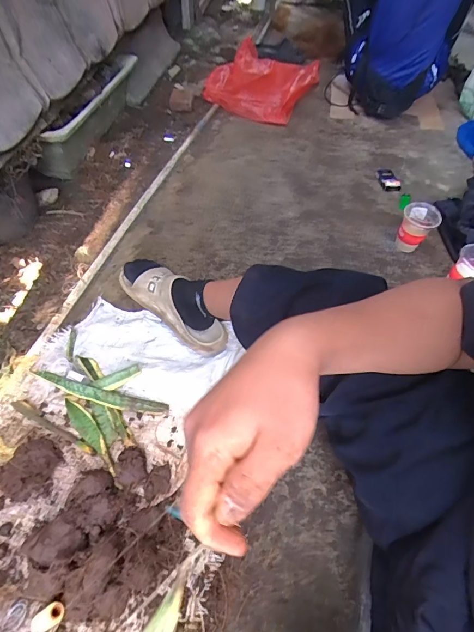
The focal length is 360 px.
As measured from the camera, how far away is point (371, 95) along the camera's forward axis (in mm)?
1381

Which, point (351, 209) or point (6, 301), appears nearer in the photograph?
point (6, 301)

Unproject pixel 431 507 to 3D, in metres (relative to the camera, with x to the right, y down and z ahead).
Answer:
(0.203, 0.200, 0.378)

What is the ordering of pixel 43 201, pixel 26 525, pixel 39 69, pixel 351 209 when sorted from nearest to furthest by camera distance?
pixel 26 525 → pixel 39 69 → pixel 43 201 → pixel 351 209

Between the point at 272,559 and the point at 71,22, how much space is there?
110.0 centimetres

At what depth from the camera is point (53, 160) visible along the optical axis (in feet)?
3.159

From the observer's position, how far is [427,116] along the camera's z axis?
155.5 cm

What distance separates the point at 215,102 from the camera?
1324mm

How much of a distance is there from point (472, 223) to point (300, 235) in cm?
54.9

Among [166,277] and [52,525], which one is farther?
[166,277]

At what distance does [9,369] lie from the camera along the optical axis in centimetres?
71.5

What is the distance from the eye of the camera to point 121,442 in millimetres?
663

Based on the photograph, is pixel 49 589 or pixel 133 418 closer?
pixel 49 589

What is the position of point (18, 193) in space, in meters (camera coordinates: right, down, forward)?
(-0.494, -0.277, 0.818)

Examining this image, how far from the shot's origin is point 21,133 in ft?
2.247

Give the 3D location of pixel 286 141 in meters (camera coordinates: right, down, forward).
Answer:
(0.177, -0.619, 1.288)

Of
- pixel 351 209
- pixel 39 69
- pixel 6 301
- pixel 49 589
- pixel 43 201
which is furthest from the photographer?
pixel 351 209

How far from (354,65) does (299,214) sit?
2.066 ft

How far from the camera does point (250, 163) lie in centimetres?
120.1

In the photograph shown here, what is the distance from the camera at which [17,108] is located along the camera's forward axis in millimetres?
675

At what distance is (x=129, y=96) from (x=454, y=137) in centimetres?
141.2

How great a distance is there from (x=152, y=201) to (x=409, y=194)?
0.854 metres

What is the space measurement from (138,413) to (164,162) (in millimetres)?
815
